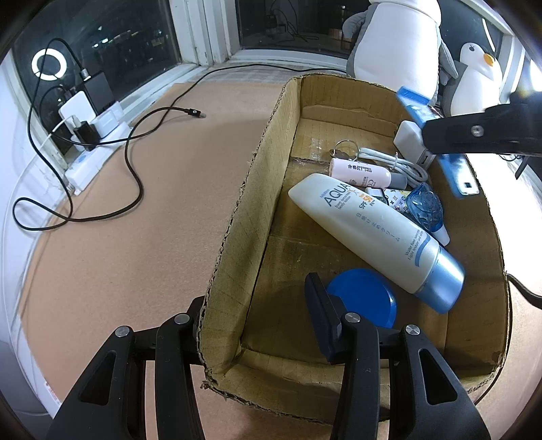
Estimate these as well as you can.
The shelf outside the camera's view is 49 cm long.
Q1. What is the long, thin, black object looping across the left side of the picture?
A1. A black cable

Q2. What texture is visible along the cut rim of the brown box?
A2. Corrugated, ridged texture

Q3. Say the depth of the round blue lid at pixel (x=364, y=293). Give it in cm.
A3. Depth: 10.6 centimetres.

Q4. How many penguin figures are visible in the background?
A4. Two penguin figures

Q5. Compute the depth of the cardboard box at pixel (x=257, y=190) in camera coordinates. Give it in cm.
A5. 11.0 centimetres.

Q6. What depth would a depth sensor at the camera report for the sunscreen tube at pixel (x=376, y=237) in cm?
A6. 11.5 centimetres.

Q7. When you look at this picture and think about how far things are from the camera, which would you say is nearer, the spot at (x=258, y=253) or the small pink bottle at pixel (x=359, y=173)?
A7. Looks like the spot at (x=258, y=253).

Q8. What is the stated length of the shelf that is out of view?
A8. The shelf is stated to be 49 cm long.

